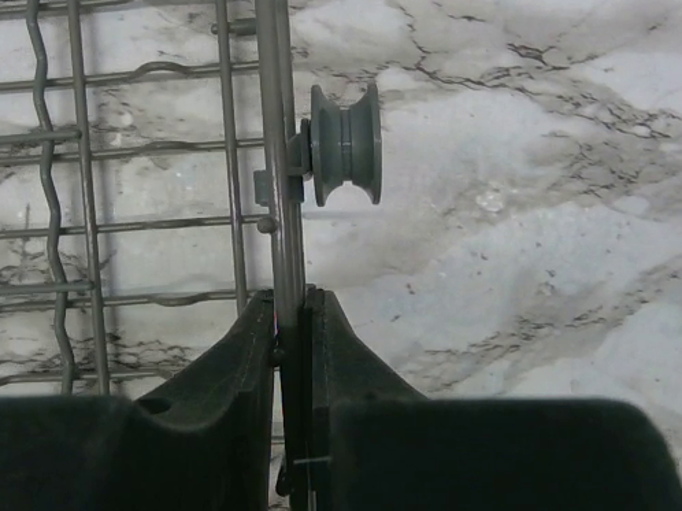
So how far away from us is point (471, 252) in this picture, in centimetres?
21.2

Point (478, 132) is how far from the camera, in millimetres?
208

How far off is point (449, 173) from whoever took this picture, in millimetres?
210

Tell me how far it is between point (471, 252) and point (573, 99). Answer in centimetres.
7.1

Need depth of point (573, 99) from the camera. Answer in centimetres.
20.7

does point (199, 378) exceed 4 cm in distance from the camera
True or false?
True

